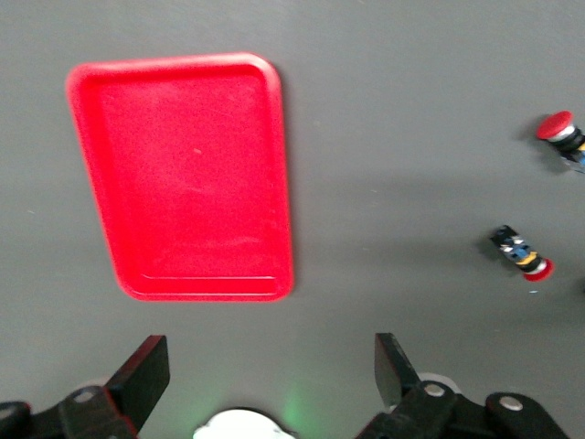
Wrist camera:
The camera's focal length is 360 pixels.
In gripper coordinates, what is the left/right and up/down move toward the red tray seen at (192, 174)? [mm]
left by 132mm / up by 101mm
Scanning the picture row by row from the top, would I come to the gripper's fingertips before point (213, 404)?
yes
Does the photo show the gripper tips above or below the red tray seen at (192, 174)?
below
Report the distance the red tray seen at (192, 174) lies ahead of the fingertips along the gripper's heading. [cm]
approx. 33.4cm
